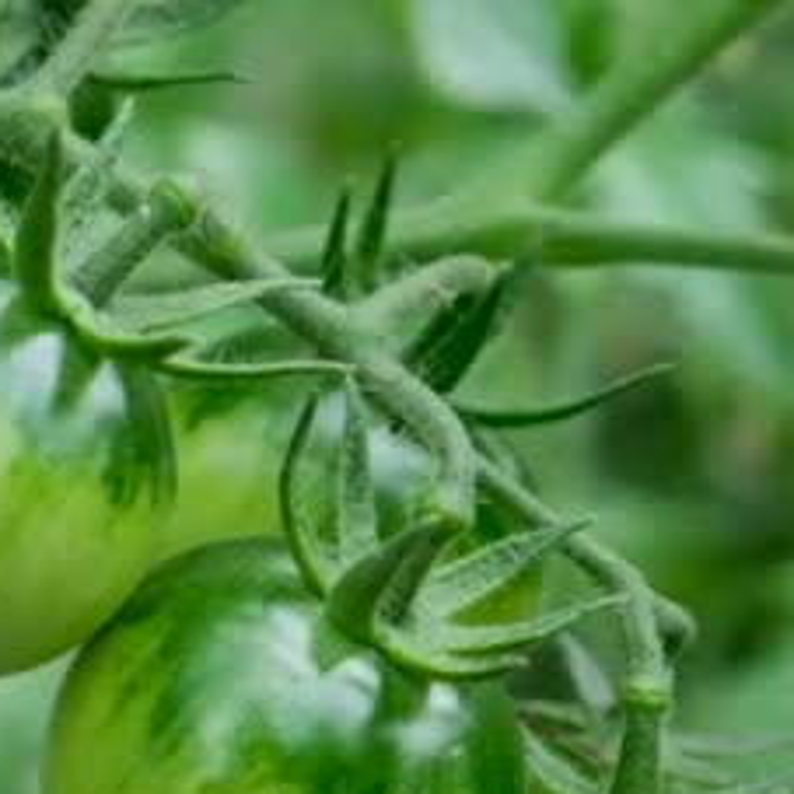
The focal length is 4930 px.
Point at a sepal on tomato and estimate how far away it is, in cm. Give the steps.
Position in the image: (407, 561)
Edge pixels: (285, 463), (522, 652)
Apparent size = √((522 - 285)² + (652 - 463)²) = 303 px
Physical size ≈ 3.1 cm
Depth = focal length × physical size / apparent size = 4930 × 3.1 / 303 = 50.4 cm
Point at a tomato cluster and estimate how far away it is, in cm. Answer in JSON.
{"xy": [197, 669], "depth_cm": 50.9}
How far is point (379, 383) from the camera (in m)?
0.505
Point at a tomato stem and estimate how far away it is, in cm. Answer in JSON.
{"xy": [285, 306], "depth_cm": 50.9}
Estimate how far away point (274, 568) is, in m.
0.518
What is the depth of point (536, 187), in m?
0.600
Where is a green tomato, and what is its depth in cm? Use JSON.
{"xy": [274, 792], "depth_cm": 50.6}
